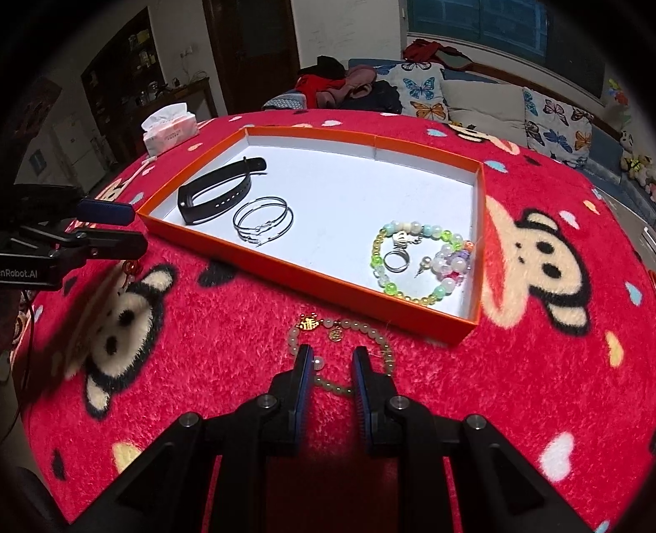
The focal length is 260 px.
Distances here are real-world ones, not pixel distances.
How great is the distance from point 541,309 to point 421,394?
0.113 metres

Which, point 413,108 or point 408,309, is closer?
point 408,309

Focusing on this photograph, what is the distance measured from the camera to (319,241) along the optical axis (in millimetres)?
193

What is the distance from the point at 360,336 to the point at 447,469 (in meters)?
0.090

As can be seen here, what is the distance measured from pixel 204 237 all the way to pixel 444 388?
0.180 meters

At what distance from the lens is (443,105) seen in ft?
4.224

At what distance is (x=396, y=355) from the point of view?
0.133m

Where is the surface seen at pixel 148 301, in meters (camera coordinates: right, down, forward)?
(-0.146, 0.025, 0.170)

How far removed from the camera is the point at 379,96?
4.012 ft

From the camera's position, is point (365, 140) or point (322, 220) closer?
point (322, 220)

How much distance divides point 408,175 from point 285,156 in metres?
0.150

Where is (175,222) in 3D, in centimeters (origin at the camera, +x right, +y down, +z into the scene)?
(-15.9, -4.9, 23.2)

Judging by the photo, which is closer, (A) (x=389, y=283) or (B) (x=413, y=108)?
(A) (x=389, y=283)

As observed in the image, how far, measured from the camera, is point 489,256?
0.566ft

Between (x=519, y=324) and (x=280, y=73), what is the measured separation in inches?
99.09

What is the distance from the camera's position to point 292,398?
0.262ft

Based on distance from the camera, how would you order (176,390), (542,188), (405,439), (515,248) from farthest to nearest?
(542,188)
(515,248)
(176,390)
(405,439)

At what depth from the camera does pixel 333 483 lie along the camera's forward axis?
0.291 ft

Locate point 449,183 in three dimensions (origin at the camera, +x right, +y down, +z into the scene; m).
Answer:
(0.126, -0.088, 0.236)

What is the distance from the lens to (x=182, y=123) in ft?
1.353

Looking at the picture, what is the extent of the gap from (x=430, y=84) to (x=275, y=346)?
1781 millimetres

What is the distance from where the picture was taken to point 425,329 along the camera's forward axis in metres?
0.130

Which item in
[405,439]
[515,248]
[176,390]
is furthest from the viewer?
[515,248]
